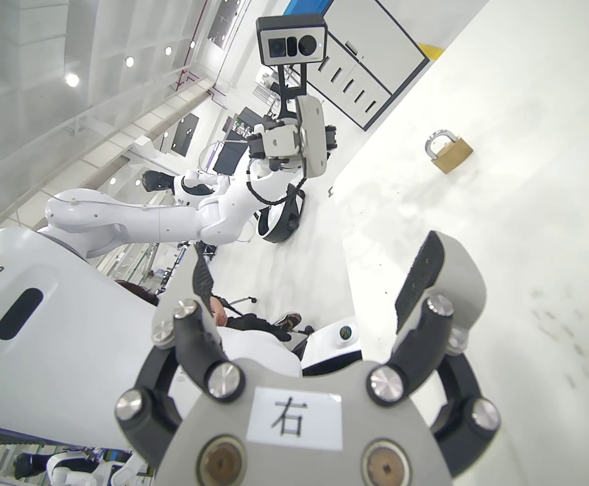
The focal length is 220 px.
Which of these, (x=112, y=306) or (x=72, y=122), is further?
(x=72, y=122)

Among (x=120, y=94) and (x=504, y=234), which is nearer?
(x=504, y=234)

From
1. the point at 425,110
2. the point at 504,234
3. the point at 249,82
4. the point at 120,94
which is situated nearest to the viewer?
the point at 504,234

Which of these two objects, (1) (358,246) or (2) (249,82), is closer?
(1) (358,246)

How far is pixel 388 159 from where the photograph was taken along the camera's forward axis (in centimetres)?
44.3

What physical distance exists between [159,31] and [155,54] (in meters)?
0.402

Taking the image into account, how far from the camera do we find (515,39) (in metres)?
0.280

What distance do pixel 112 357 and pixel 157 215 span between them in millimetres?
307

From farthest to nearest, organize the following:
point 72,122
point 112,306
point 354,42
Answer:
point 72,122 → point 354,42 → point 112,306

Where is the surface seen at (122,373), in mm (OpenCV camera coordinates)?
(-255, 206, 298)

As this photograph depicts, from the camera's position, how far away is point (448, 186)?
0.295 m

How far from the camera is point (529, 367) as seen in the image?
0.509 ft

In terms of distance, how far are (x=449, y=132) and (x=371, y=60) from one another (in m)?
1.950

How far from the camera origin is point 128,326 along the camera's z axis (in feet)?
1.100

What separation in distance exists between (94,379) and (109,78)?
4.892 meters

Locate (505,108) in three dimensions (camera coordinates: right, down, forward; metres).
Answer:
(0.268, -0.159, 0.262)

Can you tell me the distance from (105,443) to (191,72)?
6.628 metres

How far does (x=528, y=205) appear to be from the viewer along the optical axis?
0.667ft

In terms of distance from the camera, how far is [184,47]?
4512 millimetres

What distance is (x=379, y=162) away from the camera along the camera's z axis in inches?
18.44

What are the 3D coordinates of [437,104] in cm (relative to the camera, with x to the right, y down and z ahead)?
(25.2, -22.9, 38.1)

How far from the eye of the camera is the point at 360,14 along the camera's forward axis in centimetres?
148.4

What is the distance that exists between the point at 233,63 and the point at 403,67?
4.704 m
